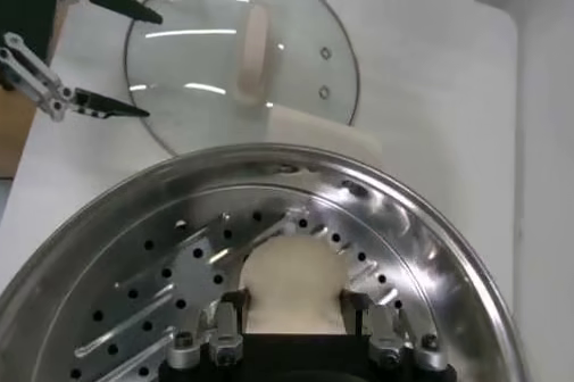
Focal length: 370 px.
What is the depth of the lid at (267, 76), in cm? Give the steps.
Actual size ≈ 27.3 cm
Opposite edges: (127, 76), (357, 76)
Size in pixels = 357 - 127 = 230 px
Depth = focal length × actual size / size in pixels = 370 × 27.3 / 230 = 43.9 cm
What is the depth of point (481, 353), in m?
0.223
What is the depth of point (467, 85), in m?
0.506
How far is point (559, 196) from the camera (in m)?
0.437
